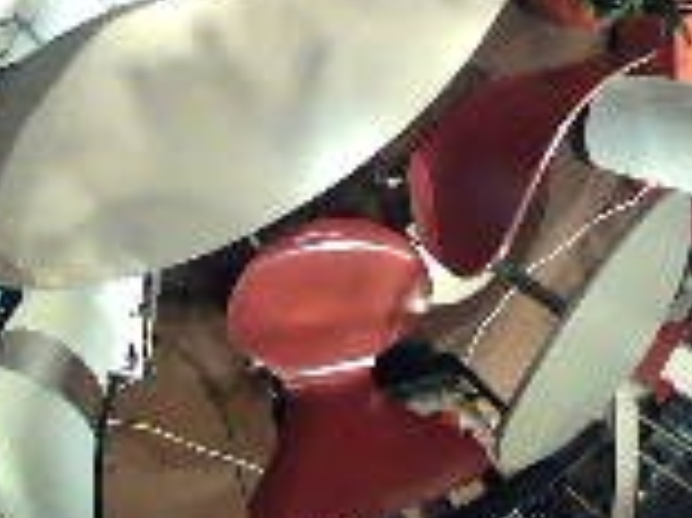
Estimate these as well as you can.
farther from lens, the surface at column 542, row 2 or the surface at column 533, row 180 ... the surface at column 542, row 2
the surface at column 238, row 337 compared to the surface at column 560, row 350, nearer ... the surface at column 560, row 350
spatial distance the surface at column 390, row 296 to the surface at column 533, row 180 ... 22 inches
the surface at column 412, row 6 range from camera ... 9 inches
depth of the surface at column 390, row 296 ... 34 inches
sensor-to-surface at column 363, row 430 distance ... 30 inches
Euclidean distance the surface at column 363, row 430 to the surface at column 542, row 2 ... 59 inches
